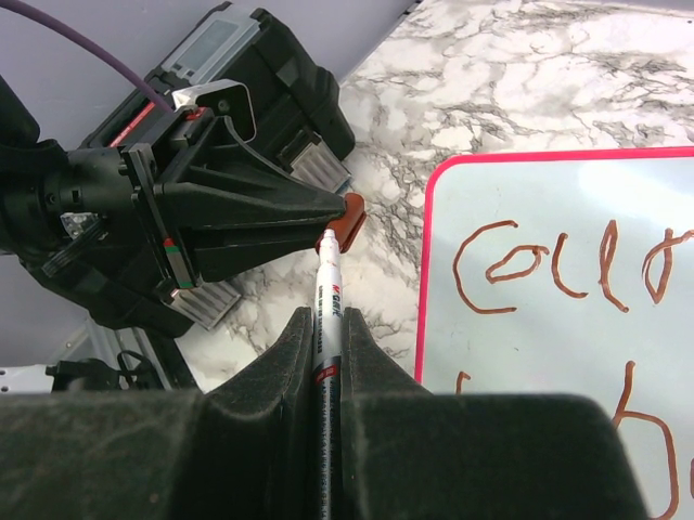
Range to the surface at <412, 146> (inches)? Its depth is about 22.5in.
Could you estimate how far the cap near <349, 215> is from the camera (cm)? Around 20.1cm.
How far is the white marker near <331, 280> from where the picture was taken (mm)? Roughly 153mm.
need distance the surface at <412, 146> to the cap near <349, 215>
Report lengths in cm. Estimated: 40.2cm.
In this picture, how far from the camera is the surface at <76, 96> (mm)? The depth is 553mm.
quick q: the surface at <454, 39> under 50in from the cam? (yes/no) yes
